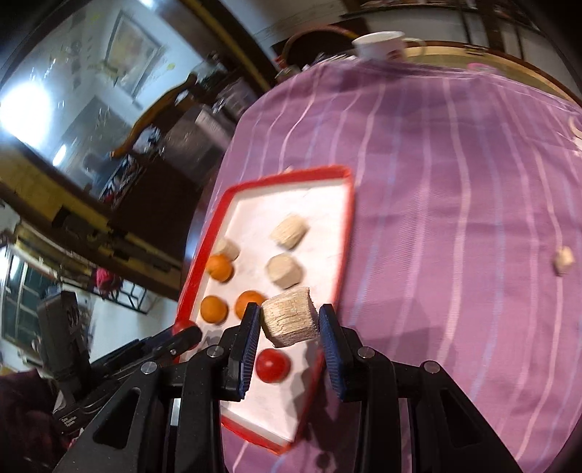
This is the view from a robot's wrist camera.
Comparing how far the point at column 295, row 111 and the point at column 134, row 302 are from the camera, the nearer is the point at column 295, row 111.
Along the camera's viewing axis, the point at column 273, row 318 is 11.0cm out.
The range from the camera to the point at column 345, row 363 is 7.2cm.
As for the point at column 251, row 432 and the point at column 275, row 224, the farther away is the point at column 275, row 224.
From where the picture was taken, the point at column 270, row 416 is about 17.6cm away.
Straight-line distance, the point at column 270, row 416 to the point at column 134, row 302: 236.4cm.
